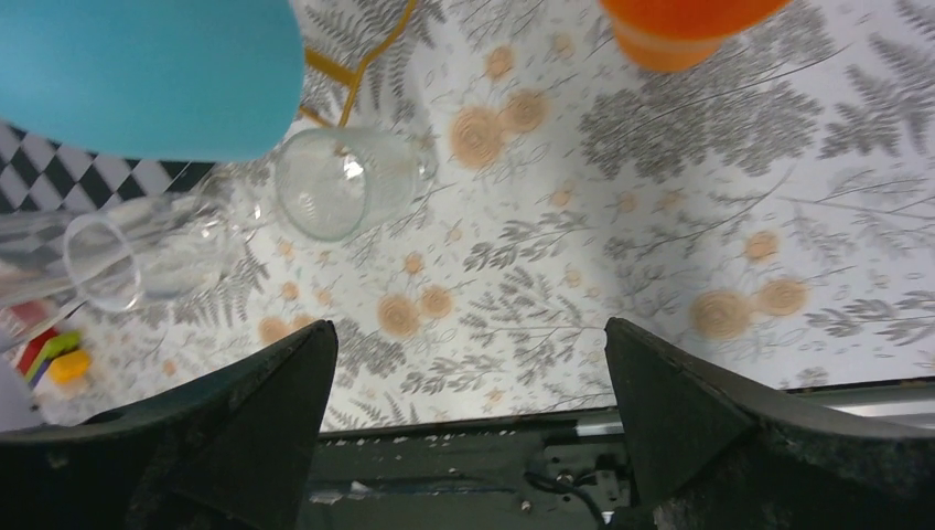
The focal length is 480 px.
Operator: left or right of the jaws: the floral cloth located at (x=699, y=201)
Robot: Right.
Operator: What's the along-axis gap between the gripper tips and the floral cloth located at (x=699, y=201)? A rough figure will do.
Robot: Approximately 6 in.
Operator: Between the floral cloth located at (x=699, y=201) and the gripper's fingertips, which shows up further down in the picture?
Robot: The gripper's fingertips.
